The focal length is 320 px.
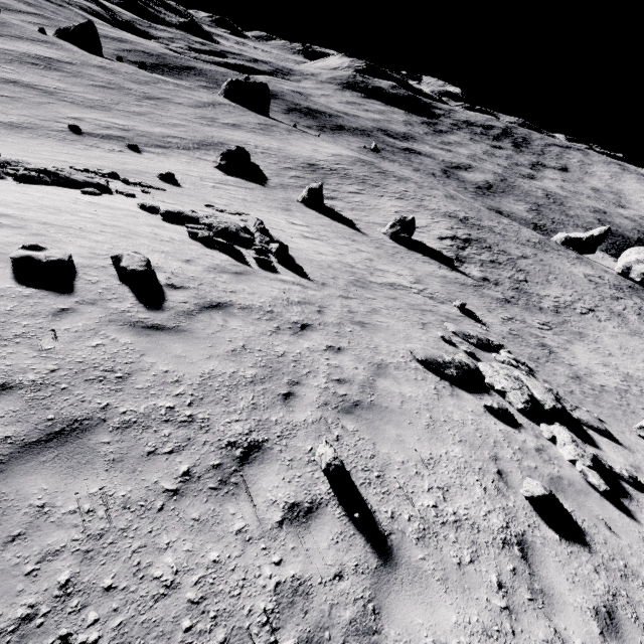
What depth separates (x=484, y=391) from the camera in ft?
29.1

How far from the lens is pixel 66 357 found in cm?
470

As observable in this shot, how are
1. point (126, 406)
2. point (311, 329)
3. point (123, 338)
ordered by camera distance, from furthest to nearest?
point (311, 329), point (123, 338), point (126, 406)

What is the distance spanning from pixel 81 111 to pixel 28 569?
2139 inches

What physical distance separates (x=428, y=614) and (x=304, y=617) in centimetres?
140

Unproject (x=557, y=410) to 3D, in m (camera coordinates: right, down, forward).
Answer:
(6.44, 2.40, 8.78)

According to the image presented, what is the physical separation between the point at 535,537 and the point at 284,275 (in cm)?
937

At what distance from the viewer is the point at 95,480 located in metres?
3.48

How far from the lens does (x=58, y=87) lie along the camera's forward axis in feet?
154

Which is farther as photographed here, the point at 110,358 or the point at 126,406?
the point at 110,358

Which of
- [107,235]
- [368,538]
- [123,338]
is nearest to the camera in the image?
[368,538]

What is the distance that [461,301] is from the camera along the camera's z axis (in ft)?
56.0

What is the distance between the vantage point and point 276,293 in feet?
31.6

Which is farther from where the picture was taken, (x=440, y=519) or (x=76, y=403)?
(x=440, y=519)

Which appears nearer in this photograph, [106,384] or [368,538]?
[368,538]

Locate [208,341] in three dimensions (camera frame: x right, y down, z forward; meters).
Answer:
(-2.19, 0.38, 6.24)

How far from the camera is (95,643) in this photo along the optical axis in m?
2.53

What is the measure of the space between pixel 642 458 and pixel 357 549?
997 centimetres

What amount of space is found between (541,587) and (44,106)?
56728mm

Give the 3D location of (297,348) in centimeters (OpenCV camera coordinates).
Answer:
(-55, 59, 717)

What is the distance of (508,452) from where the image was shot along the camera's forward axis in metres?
6.56

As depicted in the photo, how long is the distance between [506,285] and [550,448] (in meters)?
22.9

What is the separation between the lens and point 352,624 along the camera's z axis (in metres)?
3.21
